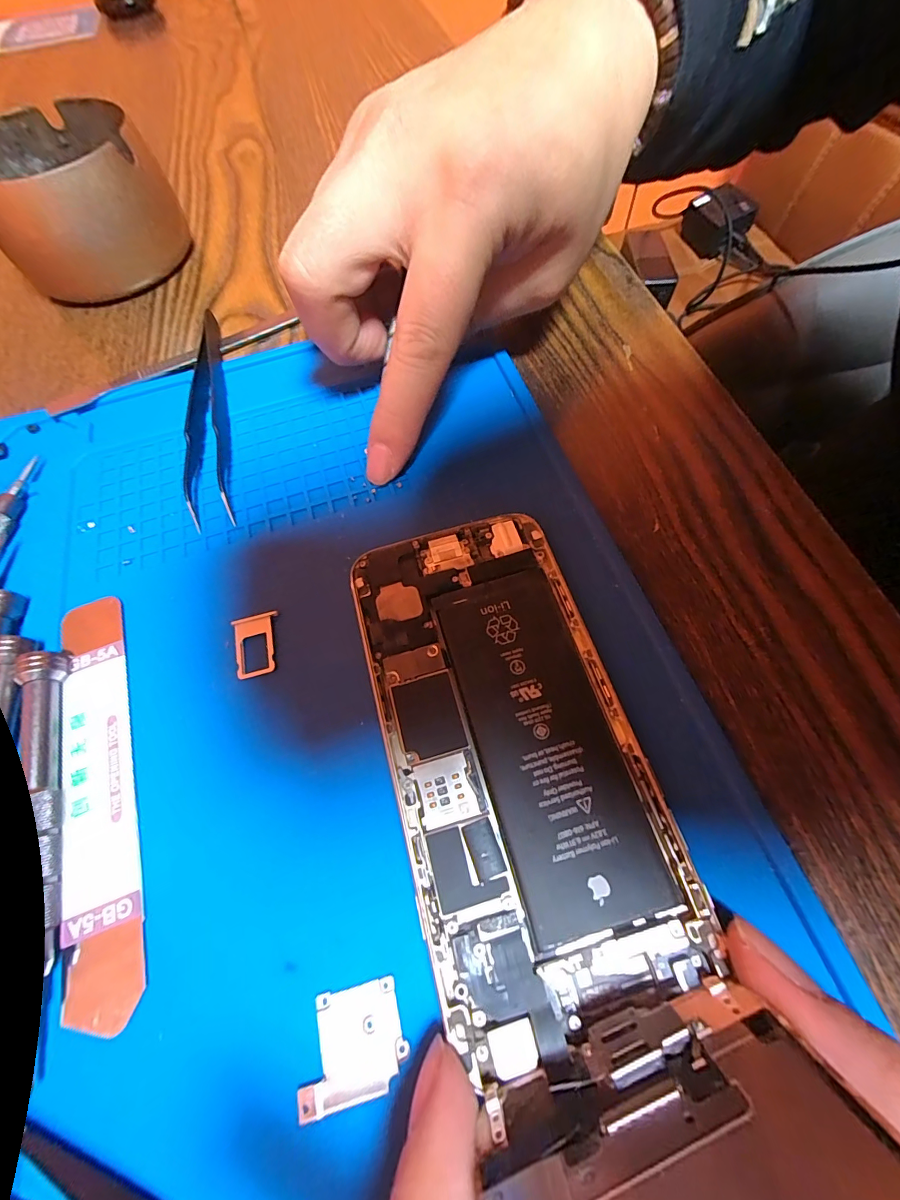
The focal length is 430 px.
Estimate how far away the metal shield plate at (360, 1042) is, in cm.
9.6
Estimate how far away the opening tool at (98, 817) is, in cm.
12.4
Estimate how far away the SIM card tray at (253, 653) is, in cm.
13.8
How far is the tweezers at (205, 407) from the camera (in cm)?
18.3
